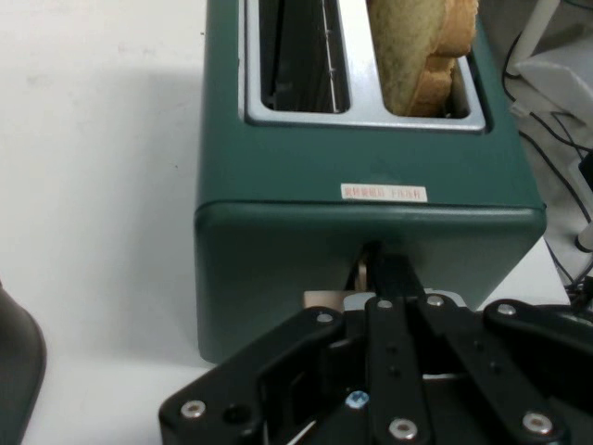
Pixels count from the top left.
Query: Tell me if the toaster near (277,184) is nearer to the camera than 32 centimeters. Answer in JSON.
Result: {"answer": true}
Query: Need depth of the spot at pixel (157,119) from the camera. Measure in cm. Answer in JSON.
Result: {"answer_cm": 41.6}
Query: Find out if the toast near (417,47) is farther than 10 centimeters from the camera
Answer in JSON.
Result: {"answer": true}
